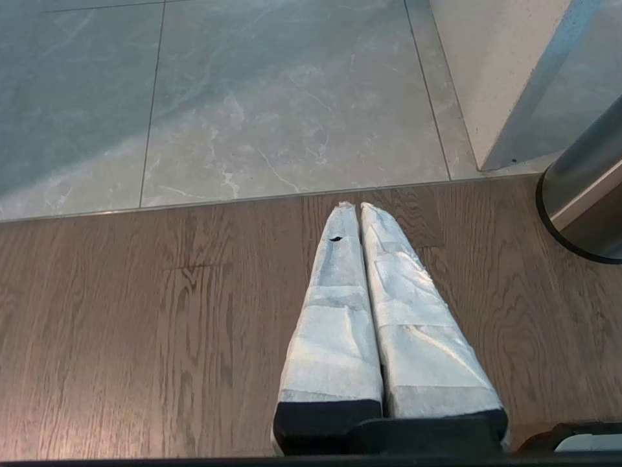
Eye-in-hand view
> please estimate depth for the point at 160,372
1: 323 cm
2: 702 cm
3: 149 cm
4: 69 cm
4: 69 cm
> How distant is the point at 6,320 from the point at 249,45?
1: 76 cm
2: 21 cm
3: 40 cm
1: 76 cm
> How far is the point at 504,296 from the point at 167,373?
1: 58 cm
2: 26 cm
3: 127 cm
1: 58 cm
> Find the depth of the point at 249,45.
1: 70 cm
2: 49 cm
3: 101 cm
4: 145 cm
3: 101 cm
